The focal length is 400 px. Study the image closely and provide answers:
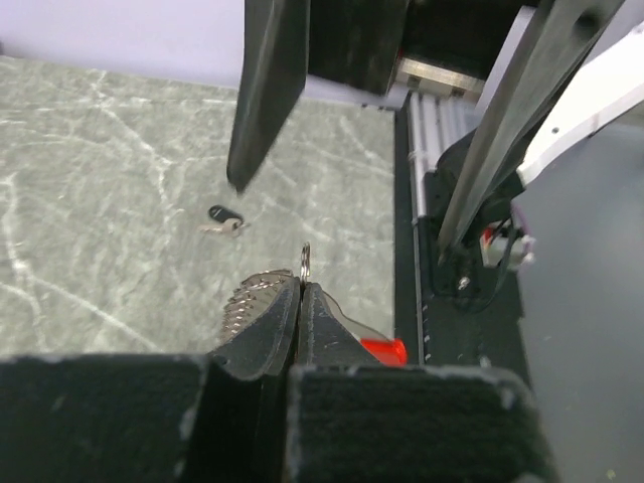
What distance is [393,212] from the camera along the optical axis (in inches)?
21.35

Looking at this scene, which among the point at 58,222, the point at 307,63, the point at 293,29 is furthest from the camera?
the point at 58,222

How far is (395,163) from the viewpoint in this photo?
1.952ft

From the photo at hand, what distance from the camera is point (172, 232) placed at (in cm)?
48.8

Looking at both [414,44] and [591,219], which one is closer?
[414,44]

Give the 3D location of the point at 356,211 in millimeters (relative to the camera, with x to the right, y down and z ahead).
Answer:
(49, -44, 534)

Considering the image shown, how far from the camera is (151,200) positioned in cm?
51.2

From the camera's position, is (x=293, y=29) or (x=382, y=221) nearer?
(x=293, y=29)

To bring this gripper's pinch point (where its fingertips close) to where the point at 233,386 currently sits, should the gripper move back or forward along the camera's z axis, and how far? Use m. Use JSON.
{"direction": "back", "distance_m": 0.108}

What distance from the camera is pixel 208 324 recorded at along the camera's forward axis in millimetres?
429

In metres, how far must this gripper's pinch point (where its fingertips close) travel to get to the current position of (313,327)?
0.052

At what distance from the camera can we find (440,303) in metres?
0.466

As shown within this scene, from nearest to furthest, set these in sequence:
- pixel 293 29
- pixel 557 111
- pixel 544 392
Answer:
1. pixel 293 29
2. pixel 557 111
3. pixel 544 392

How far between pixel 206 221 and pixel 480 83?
1.309ft

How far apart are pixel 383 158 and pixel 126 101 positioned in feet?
1.349

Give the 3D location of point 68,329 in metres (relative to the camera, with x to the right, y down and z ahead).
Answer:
(-0.265, 0.090, 0.411)

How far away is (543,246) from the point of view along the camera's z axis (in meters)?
0.530

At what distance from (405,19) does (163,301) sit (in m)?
0.384

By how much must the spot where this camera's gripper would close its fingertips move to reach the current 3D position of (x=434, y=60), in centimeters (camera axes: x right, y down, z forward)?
(5.5, -9.7, 1.9)

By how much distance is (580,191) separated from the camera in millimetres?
594

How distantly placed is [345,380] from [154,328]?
436mm

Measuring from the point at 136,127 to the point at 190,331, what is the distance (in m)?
0.340

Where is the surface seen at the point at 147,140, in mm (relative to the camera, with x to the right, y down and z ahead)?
(-252, -151, 570)

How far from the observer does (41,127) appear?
56.5 cm

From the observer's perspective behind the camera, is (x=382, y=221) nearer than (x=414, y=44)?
No

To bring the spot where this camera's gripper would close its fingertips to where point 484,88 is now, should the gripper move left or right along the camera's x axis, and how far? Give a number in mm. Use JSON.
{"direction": "right", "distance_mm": 78}

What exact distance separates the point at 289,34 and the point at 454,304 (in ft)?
1.302
